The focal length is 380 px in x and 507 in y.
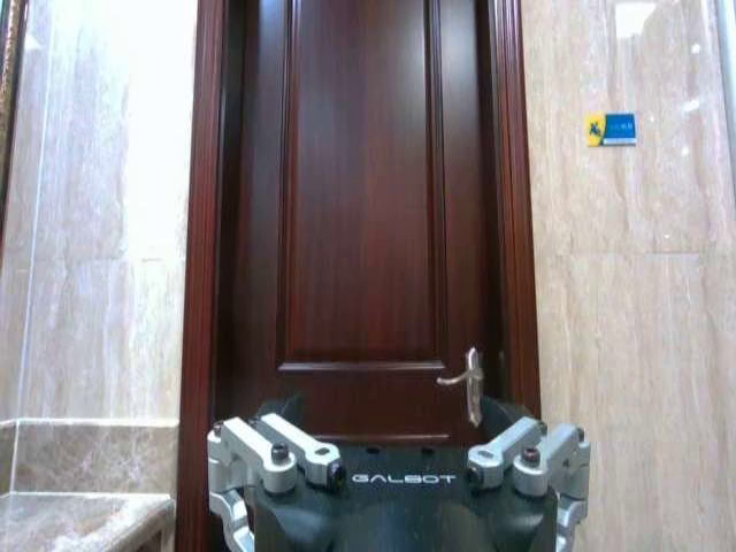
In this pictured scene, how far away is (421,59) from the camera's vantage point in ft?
3.56

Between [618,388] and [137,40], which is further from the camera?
[137,40]

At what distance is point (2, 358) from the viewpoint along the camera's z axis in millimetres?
875

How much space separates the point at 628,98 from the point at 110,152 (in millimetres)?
1355

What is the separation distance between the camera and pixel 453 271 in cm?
101.2

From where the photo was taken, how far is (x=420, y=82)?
1078 mm

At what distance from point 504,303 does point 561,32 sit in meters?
0.57

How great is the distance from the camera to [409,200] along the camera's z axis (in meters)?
1.04

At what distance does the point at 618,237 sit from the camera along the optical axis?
0.93 m

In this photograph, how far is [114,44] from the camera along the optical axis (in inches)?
39.96

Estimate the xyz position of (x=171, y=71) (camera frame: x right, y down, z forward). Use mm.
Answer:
(-548, -425, 1008)

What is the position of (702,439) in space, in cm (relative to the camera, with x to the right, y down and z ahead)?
(76.6, 27.8, 87.7)

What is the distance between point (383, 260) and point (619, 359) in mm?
602

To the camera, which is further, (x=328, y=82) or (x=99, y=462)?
(x=328, y=82)

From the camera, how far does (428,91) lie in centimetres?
107.4

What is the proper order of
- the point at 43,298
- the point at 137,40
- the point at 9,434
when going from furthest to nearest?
the point at 137,40 > the point at 43,298 > the point at 9,434

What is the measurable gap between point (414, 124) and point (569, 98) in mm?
403

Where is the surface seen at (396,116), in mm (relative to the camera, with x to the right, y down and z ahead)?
(62, -351, 1066)

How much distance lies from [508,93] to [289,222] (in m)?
0.63

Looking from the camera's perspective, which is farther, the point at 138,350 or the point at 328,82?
the point at 328,82

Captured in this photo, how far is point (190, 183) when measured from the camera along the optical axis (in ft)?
3.08

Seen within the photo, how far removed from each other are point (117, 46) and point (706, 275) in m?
1.59

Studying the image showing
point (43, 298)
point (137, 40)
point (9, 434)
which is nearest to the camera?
point (9, 434)
